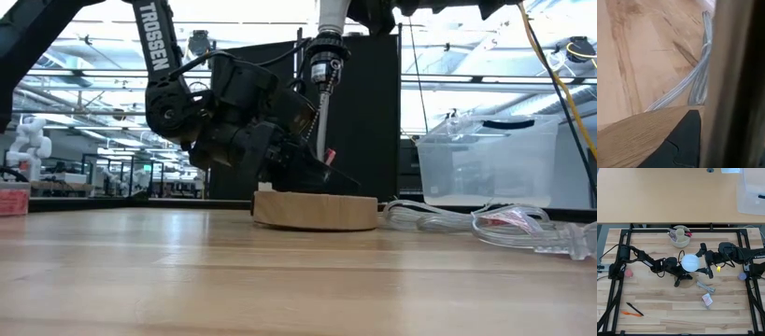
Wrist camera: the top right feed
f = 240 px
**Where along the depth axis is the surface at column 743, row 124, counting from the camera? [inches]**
2.0

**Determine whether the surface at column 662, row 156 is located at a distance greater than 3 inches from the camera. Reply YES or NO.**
NO

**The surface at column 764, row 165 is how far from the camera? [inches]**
2.3

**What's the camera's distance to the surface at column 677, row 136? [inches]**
3.0

